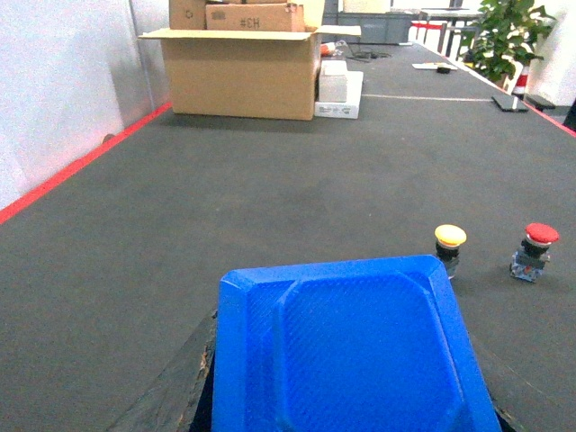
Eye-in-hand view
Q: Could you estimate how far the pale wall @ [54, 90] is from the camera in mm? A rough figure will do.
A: Looks like 806 millimeters.
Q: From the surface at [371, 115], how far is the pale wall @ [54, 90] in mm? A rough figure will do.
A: It's about 888 millimeters.
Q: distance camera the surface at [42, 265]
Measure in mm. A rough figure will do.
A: Looks like 554 millimeters.
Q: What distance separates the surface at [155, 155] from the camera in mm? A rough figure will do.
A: Around 920 millimeters.
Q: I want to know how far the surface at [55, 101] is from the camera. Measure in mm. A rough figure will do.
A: Estimated at 811 millimeters.
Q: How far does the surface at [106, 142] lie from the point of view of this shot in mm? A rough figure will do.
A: 998 millimeters.
